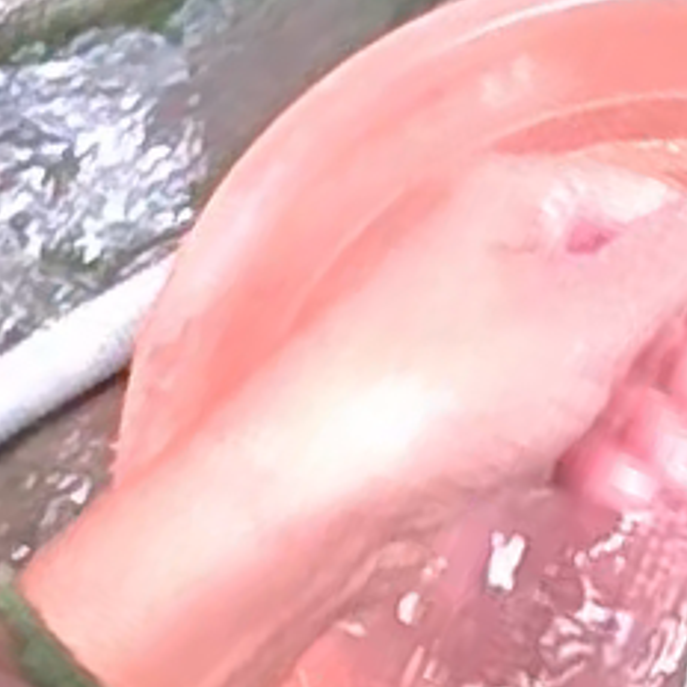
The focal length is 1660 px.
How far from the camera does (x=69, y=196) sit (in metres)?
0.780

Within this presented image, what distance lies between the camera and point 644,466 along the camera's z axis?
14.38 inches

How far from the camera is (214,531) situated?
28.9 cm

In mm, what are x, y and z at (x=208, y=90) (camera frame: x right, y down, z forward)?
(-66, -123, 803)

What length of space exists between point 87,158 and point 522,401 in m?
0.514

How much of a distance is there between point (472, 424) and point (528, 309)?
0.081ft

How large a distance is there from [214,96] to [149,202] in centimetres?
6.2

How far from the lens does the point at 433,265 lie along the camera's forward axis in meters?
0.310

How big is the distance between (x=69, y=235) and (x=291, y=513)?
0.508m

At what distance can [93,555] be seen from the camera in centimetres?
28.9

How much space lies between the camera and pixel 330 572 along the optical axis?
0.300 metres

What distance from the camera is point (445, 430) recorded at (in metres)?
0.298

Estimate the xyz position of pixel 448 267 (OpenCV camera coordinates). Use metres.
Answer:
(0.019, -0.014, 0.309)

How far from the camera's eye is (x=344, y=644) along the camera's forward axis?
0.658m

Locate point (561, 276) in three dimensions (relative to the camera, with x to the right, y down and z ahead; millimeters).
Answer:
(41, -13, 314)

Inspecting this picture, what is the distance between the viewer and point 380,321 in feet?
0.995
